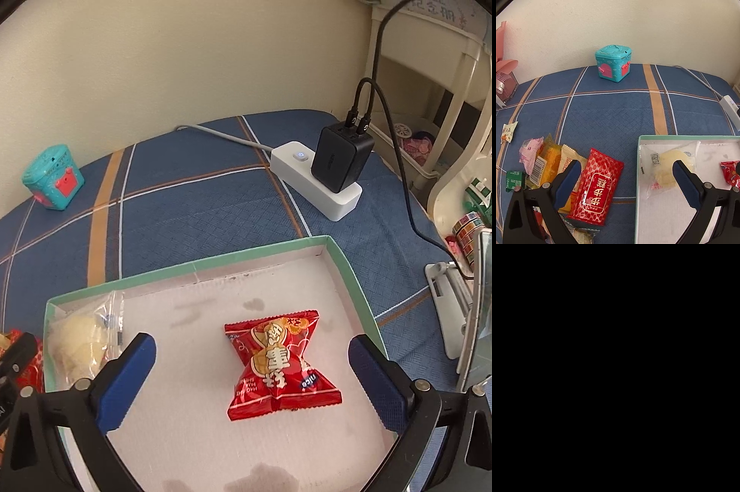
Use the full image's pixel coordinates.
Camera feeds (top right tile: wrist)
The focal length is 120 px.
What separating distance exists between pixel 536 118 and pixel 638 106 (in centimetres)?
26.0

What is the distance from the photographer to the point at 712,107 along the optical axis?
243 millimetres

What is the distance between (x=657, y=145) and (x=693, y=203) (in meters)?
0.138

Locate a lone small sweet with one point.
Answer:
[508, 132]

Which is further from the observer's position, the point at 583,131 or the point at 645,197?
the point at 583,131

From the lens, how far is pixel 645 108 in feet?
0.794

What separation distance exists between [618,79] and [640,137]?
0.610 ft

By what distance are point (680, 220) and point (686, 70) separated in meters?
0.444

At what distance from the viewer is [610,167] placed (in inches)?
6.57

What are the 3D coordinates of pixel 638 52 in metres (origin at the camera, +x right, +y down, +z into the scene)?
(0.063, -0.234, 0.332)

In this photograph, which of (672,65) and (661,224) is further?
(672,65)

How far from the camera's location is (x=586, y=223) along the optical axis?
0.413ft

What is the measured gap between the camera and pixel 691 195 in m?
0.060

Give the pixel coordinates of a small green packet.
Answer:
[513, 181]

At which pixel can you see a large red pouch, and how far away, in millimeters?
(597,186), 144 millimeters

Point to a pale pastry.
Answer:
(670, 165)

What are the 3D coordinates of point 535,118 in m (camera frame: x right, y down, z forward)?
(-0.221, -0.013, 0.250)

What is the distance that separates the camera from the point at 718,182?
13.7cm

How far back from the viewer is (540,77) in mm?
373

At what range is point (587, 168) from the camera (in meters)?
0.151

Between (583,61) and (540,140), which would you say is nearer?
(540,140)
